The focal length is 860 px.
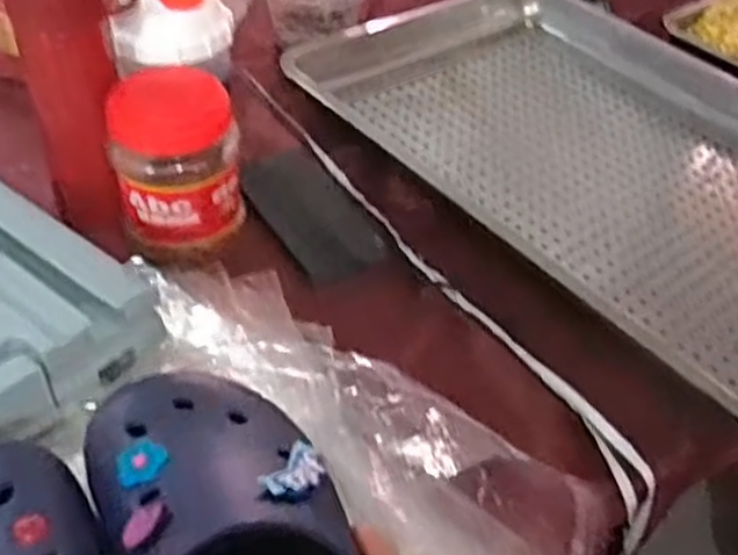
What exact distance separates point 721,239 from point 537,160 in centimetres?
19.7

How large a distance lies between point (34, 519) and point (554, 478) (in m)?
0.26

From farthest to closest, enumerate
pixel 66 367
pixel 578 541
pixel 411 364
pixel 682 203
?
pixel 682 203 > pixel 411 364 > pixel 66 367 > pixel 578 541

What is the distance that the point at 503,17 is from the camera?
107.4cm

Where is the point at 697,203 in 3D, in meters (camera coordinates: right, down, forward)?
(0.325, -0.072, 0.810)

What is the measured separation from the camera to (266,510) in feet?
1.40

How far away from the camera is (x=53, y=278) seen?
599 millimetres

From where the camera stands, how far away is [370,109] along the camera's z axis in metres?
0.91

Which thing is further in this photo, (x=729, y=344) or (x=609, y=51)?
(x=609, y=51)

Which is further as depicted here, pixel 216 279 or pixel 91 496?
pixel 216 279

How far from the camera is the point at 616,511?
22.41 inches

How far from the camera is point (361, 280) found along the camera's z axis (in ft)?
2.33

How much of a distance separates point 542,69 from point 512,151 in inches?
7.46

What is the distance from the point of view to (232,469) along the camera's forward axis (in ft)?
1.51

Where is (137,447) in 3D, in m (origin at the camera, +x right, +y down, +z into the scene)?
(-0.118, 0.087, 0.472)

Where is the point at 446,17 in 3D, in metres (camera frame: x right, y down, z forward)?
(0.098, -0.326, 1.046)

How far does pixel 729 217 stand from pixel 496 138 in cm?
24.6

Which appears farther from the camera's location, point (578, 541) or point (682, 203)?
point (682, 203)

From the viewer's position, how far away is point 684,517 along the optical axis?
1.37 m

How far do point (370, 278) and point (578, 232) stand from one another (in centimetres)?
19.9

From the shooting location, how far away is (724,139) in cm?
89.3

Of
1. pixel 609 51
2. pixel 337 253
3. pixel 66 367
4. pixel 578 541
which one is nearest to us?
pixel 578 541

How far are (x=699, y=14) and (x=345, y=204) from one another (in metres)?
0.64
